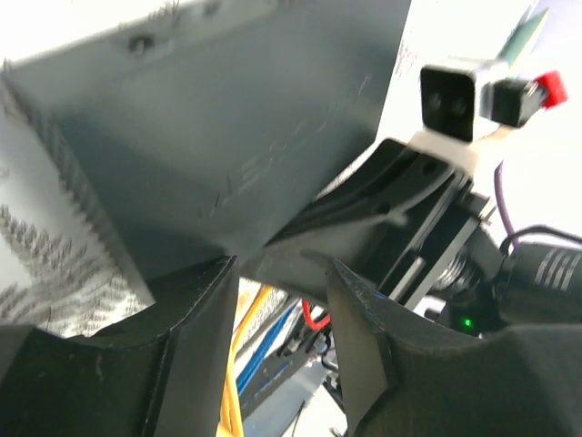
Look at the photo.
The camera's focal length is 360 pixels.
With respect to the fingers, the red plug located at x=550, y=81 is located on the right.
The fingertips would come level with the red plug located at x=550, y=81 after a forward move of 83 mm.
